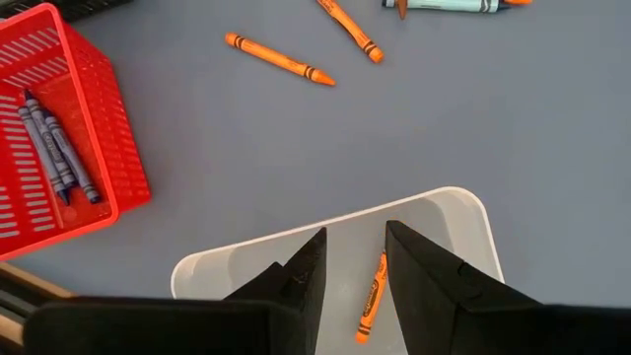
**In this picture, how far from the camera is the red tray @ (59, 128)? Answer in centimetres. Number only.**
26.4

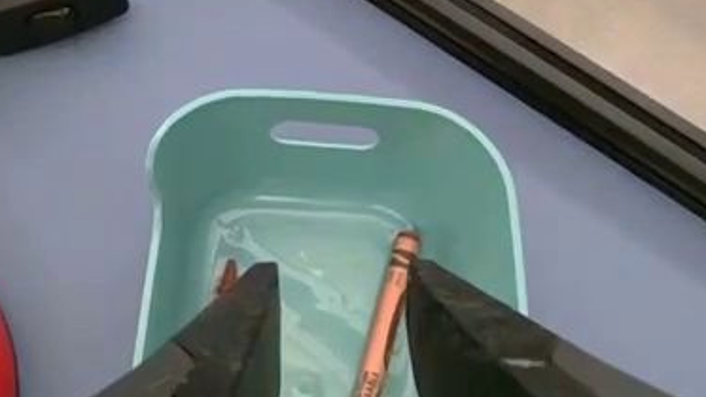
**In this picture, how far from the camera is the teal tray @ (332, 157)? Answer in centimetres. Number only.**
20.7

